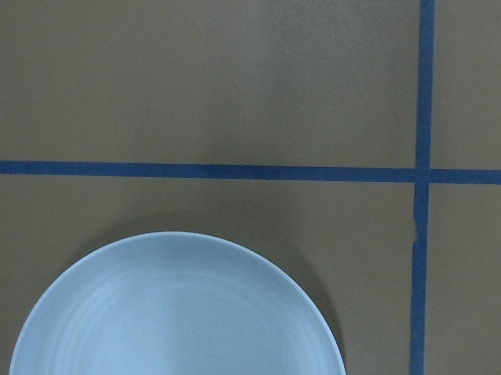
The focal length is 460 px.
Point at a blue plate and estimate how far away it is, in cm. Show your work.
Pixel: (174, 347)
Edges: (16, 345), (335, 345)
Size in the image = 335 - 16 = 319 px
True size: about 21.8 cm
Distance from the camera = focal length * true size / size in the image = 460 * 21.8 / 319 = 31.4 cm
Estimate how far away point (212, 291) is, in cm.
32.8
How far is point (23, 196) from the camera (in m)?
0.339
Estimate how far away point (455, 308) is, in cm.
32.3
